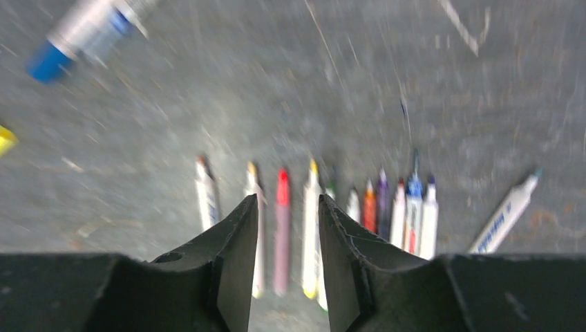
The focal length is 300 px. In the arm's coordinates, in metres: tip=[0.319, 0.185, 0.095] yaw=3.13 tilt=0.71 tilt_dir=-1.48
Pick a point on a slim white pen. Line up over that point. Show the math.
Slim white pen: at (509, 211)
Spot straight below the gripper: (299, 169)
Error right in the image ~ 0.155 m
Error up in the image ~ -0.028 m
Image right, in the arm's axes = (cos(yaw), sin(yaw)) = (cos(3.13), sin(3.13)) = (-1.000, 0.012)
Image up, in the arm's axes = (-sin(yaw), cos(yaw)) = (-0.012, -1.000)
Move = error right * image right + error up * image up = 0.155 * (-1.000, 0.012) + (-0.028) * (-0.012, -1.000) = (-0.155, 0.030) m
New position = tip + move = (0.319, 0.185) + (-0.155, 0.030) = (0.164, 0.215) m
Length of the move = sqrt((-0.155)**2 + 0.030**2) = 0.158 m
Already lined up (within 0.02 m)? 0.158 >= 0.02, so no
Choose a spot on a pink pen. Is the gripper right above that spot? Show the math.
Pink pen: at (281, 233)
Spot straight below the gripper: (299, 169)
Error right in the image ~ -0.013 m
Error up in the image ~ -0.052 m
Image right, in the arm's axes = (cos(yaw), sin(yaw)) = (cos(3.13), sin(3.13)) = (-1.000, 0.012)
Image up, in the arm's axes = (-sin(yaw), cos(yaw)) = (-0.012, -1.000)
Move = error right * image right + error up * image up = -0.013 * (-1.000, 0.012) + (-0.052) * (-0.012, -1.000) = (0.014, 0.052) m
New position = tip + move = (0.319, 0.185) + (0.014, 0.052) = (0.333, 0.237) m
Length of the move = sqrt(0.014**2 + 0.052**2) = 0.054 m
Lined up (within 0.02 m)? 0.054 >= 0.02, so no
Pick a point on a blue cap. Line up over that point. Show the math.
Blue cap: at (48, 63)
Spot straight below the gripper: (299, 169)
Error right in the image ~ -0.187 m
Error up in the image ~ 0.079 m
Image right, in the arm's axes = (cos(yaw), sin(yaw)) = (cos(3.13), sin(3.13)) = (-1.000, 0.012)
Image up, in the arm's axes = (-sin(yaw), cos(yaw)) = (-0.012, -1.000)
Move = error right * image right + error up * image up = -0.187 * (-1.000, 0.012) + 0.079 * (-0.012, -1.000) = (0.186, -0.081) m
New position = tip + move = (0.319, 0.185) + (0.186, -0.081) = (0.505, 0.104) m
Length of the move = sqrt(0.186**2 + (-0.081)**2) = 0.203 m
Already lined up (within 0.02 m)? 0.203 >= 0.02, so no
